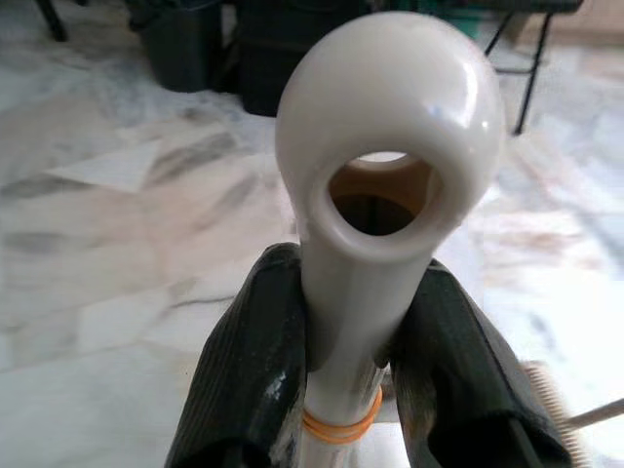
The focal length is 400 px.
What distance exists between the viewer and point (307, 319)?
0.239 feet

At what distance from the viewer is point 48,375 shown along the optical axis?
0.780m

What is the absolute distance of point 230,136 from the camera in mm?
1078

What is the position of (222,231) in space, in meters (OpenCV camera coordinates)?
(-0.217, -0.004, 0.901)

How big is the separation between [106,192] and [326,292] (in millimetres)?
1006

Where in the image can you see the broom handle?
[385, 185]

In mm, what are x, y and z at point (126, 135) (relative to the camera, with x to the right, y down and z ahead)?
(-509, -261, 1042)

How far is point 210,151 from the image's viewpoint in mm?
1038

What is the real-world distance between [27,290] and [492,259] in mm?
1031

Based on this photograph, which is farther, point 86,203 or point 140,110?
point 140,110

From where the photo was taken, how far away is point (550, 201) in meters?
1.072

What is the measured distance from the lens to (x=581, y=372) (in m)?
0.819

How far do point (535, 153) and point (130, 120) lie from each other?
1169 mm

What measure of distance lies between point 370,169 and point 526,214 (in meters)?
1.108

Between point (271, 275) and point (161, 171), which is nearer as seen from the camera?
point (271, 275)

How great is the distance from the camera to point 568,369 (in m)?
0.821

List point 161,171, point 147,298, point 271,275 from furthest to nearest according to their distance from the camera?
point 161,171 → point 147,298 → point 271,275

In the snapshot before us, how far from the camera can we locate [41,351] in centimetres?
78.9
